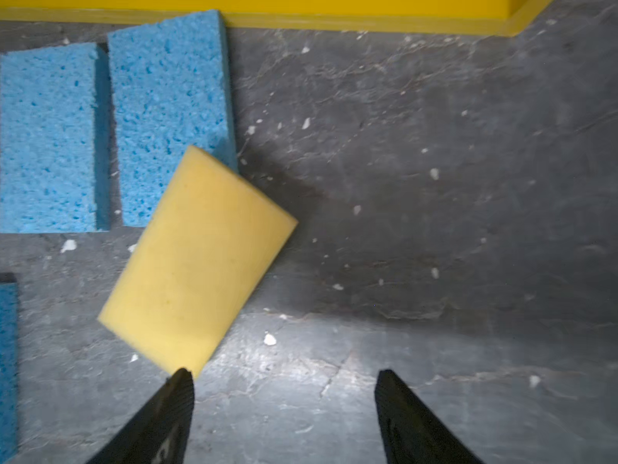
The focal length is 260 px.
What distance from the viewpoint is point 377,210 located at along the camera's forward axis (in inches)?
6.65

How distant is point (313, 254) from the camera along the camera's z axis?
0.557ft

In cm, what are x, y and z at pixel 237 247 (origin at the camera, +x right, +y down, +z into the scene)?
(-4.0, 0.8, 14.0)

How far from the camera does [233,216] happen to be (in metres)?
0.14

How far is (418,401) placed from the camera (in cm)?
7.8

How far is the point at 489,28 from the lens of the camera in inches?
6.43

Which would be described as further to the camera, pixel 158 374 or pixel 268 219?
pixel 158 374

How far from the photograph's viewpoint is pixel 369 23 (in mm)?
164

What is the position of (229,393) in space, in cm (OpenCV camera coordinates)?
(-5.4, 10.1, 17.0)

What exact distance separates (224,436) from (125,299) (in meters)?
0.11

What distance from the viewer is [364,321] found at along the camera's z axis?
0.17m

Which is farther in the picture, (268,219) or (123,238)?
(123,238)

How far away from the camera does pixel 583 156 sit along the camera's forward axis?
166 mm

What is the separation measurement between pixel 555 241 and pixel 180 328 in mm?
223

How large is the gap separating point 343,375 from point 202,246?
0.378 feet

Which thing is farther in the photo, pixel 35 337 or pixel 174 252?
pixel 35 337

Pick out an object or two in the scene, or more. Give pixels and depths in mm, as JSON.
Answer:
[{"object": "green-backed sponge", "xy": [196, 261], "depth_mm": 141}]

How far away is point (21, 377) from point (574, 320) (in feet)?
1.22
